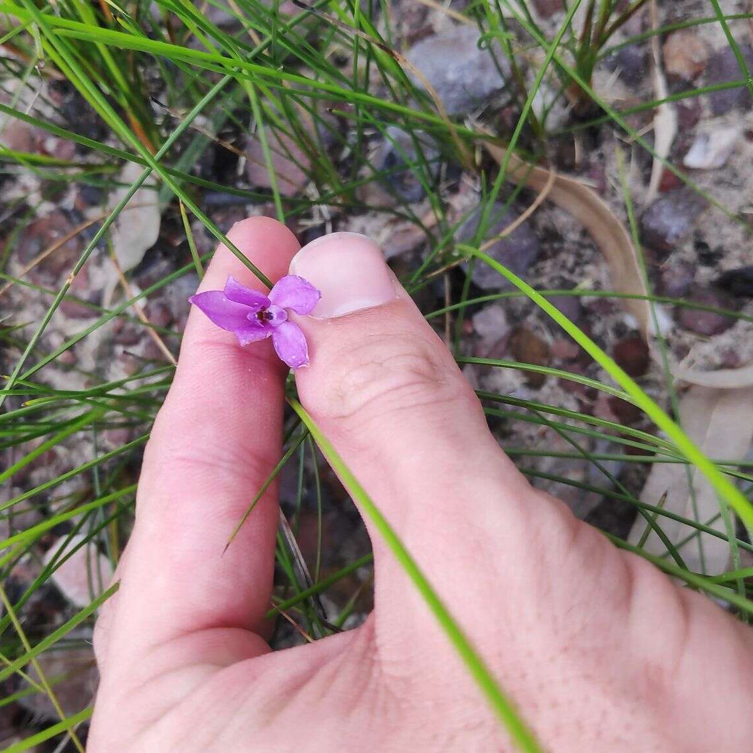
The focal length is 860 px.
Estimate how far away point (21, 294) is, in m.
0.194
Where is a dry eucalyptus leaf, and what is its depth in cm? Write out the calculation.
Position in the image: (593, 224)
Opposite edges: (491, 144), (652, 320)
Size in pixels = sqrt((652 - 491)**2 + (320 - 144)**2) = 239 px
Real size ~ 4.7 cm
Depth = focal length * real size / size in pixels = 860 * 4.7 / 239 = 16.9 cm
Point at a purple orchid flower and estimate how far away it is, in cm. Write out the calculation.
Position in the image: (263, 314)
Opposite edges: (190, 298), (302, 331)
Size in pixels = sqrt((302 - 190)**2 + (331 - 298)**2) = 117 px
Real size ~ 1.8 cm
Depth = focal length * real size / size in pixels = 860 * 1.8 / 117 = 13.2 cm
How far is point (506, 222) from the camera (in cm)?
17.6
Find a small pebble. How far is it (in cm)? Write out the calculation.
Position in the image: (459, 68)
Opposite edges: (414, 46), (501, 89)
Size in pixels = sqrt((501 - 414)**2 + (89 - 46)**2) = 97 px
Real size ~ 2.0 cm
Depth = focal length * real size / size in pixels = 860 * 2.0 / 97 = 17.7 cm
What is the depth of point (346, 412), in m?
0.124
